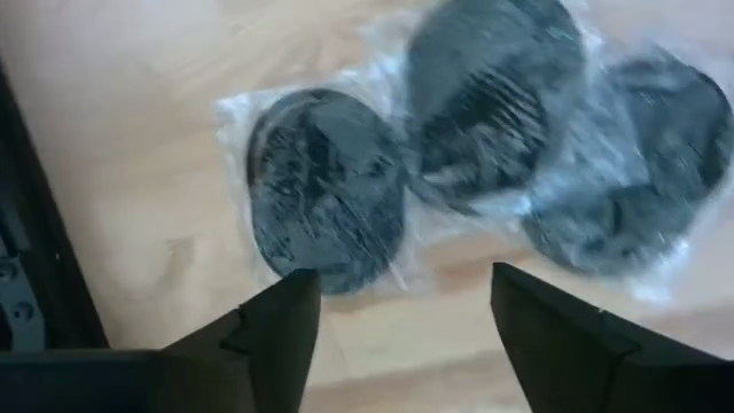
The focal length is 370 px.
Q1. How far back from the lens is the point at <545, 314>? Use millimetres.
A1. Around 78 mm

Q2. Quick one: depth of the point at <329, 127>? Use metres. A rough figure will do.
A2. Around 0.18 m

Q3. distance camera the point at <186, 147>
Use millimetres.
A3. Around 194 mm

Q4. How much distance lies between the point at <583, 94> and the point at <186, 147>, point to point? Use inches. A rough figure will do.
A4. Around 8 in

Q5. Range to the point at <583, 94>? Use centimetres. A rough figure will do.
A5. Around 16 cm

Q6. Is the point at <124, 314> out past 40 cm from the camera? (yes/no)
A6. No

